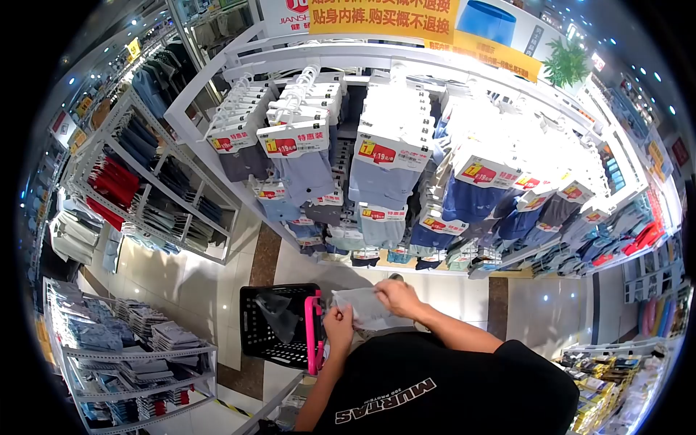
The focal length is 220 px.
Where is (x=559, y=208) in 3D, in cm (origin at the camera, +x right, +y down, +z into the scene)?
(49.4, -5.9, 39.0)

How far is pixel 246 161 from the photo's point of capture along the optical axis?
0.454 m

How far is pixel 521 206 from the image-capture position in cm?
36.9

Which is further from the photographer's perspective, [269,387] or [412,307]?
[269,387]

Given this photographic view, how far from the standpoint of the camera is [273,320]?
1.234 m

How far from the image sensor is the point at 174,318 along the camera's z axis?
1.427 m

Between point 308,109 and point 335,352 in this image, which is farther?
point 335,352

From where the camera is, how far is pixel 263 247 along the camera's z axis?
1.711m

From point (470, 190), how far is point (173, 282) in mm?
2604

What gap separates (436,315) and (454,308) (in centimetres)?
129.1

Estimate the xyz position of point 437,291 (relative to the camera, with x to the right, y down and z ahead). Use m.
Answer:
(0.574, 0.456, 1.594)

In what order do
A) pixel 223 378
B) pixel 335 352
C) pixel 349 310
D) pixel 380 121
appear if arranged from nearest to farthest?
pixel 380 121
pixel 335 352
pixel 349 310
pixel 223 378

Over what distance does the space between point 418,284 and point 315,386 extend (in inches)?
49.93

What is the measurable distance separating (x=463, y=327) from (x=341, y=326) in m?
0.279

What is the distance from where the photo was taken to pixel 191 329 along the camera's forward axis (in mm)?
1435

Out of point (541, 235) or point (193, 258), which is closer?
point (541, 235)

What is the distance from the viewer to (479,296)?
1610 mm

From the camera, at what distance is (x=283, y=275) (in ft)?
5.442

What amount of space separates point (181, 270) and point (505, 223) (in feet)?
8.296

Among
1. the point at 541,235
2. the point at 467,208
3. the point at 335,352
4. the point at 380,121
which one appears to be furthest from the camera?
the point at 541,235

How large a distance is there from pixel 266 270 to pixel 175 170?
104.0cm

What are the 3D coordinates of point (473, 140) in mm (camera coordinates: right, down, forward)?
(193, -159, 328)

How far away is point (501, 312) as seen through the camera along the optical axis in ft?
5.073
